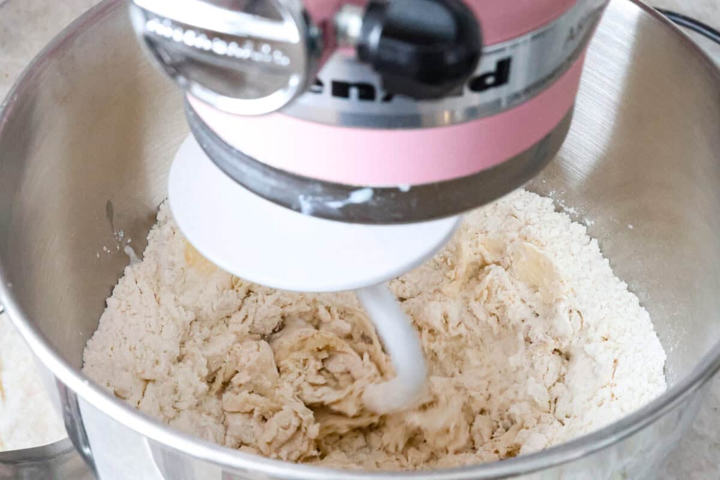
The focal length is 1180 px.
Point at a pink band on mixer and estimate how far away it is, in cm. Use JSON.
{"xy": [395, 144], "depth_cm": 29.1}
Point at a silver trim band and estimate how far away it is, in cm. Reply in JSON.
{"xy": [381, 195], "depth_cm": 30.2}
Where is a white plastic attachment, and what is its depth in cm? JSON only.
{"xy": [288, 235], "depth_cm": 34.1}
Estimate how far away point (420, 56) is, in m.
0.251
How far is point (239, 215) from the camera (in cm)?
35.0
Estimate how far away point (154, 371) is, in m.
0.461
